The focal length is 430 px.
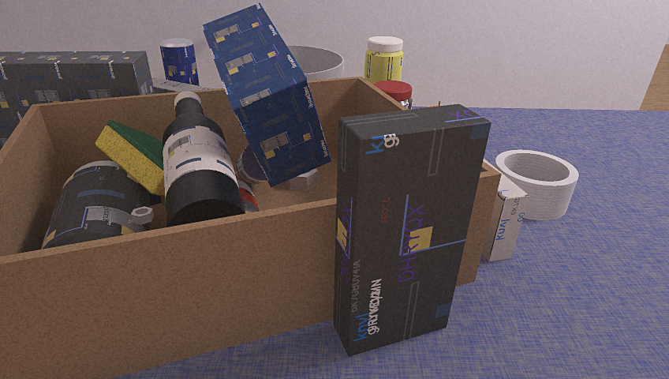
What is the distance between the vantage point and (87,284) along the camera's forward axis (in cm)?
27.6

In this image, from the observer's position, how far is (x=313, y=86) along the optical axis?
575 mm

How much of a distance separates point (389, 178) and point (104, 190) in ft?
0.900

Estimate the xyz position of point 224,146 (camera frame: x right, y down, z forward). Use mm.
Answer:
(-103, -40, 399)

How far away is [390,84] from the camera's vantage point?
63.6cm

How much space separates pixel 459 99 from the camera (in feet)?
3.329

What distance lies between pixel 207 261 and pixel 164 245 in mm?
33

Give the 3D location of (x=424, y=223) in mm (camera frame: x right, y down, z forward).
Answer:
(63, 23, 296)

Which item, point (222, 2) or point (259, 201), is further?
point (222, 2)

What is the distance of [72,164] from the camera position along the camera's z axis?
517 millimetres

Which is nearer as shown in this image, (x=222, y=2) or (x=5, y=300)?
(x=5, y=300)

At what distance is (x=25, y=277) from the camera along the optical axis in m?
0.260

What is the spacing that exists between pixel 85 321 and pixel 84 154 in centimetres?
29.4

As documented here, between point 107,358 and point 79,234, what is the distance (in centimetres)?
9.6

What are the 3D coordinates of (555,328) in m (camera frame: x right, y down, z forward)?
(0.191, 0.120, 0.371)

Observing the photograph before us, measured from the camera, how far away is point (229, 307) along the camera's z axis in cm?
32.7

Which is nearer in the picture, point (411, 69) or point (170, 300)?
point (170, 300)

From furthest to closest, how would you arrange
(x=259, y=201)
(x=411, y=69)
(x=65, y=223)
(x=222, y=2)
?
1. (x=411, y=69)
2. (x=222, y=2)
3. (x=259, y=201)
4. (x=65, y=223)

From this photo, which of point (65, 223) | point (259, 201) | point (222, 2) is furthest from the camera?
point (222, 2)

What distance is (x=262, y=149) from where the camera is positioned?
38.0cm

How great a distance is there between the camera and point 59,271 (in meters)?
0.265

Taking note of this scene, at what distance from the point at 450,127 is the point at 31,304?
0.934 ft

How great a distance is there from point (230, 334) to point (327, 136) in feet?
1.135
